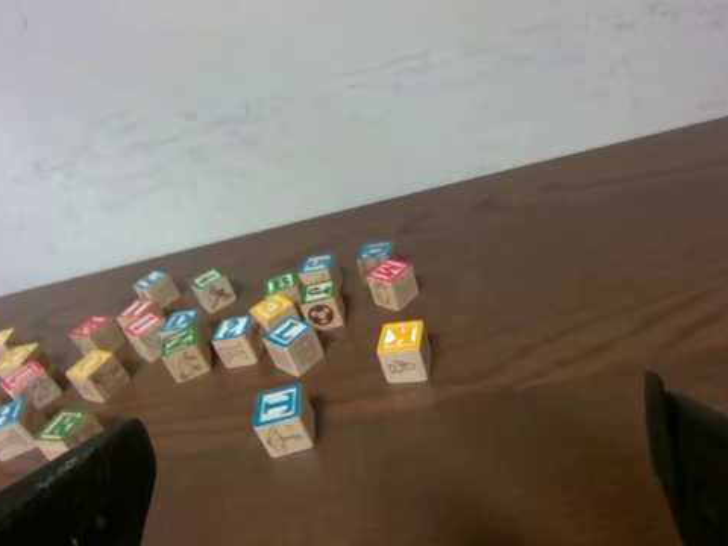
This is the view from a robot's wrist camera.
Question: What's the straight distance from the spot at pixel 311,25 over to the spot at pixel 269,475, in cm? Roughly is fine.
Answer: I get 44 centimetres.

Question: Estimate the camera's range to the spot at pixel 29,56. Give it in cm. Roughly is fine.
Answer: The spot at pixel 29,56 sits about 54 centimetres away.

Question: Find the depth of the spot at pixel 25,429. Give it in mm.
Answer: Maybe 389 millimetres.

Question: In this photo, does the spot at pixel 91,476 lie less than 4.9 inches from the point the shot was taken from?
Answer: Yes.

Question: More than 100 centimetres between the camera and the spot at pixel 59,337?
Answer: No.

